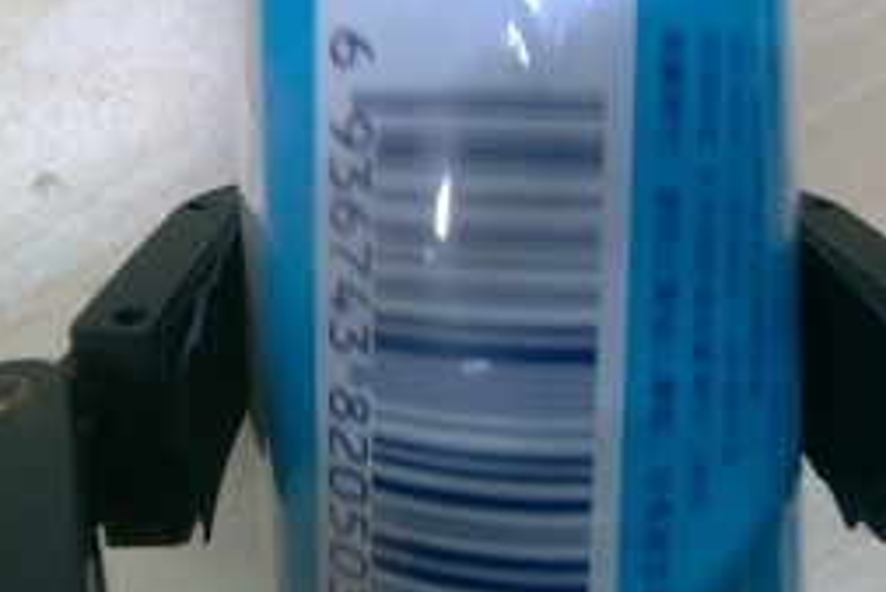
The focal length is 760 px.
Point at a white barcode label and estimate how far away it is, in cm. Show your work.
Pixel: (471, 89)
Opposite edges: (320, 287), (625, 287)
Span in the image = 625 - 320 = 305 px
True span ≈ 2.5 cm
Distance = focal length · true span / span in the image = 760 · 2.5 / 305 = 6.2 cm
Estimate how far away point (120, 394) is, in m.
0.067
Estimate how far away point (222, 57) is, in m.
0.110
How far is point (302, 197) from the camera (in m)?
0.064
